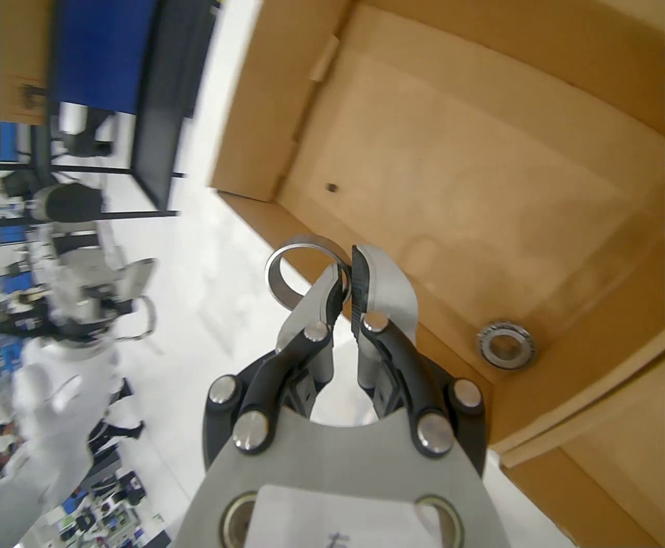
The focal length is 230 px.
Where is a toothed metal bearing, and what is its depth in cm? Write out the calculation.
Pixel: (506, 344)
Edge pixels: (506, 322), (506, 370)
Size in the image = 370 - 322 = 48 px
Real size ≈ 3.7 cm
Depth = focal length · real size / size in the image = 230 · 3.7 / 48 = 17.7 cm
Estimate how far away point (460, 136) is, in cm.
17.6
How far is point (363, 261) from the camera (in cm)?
11.0
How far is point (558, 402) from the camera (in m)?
0.13
